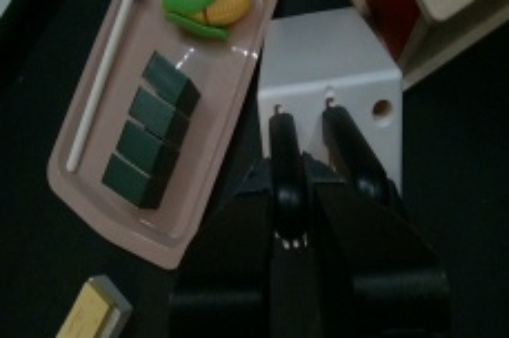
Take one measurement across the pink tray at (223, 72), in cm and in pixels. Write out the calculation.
True size: about 14.7 cm
Edge pixels: (86, 63), (236, 120)
Size in the image = sqrt((236 - 86)^2 + (120 - 63)^2) = 160 px
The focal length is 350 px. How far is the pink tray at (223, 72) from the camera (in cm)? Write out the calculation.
Depth = focal length * true size / size in the image = 350 * 14.7 / 160 = 32.2 cm
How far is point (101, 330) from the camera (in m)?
0.27
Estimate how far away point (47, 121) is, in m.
0.33
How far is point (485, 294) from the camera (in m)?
0.27
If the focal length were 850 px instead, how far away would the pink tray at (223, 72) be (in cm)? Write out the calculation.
Depth = focal length * true size / size in the image = 850 * 14.7 / 160 = 78.1 cm
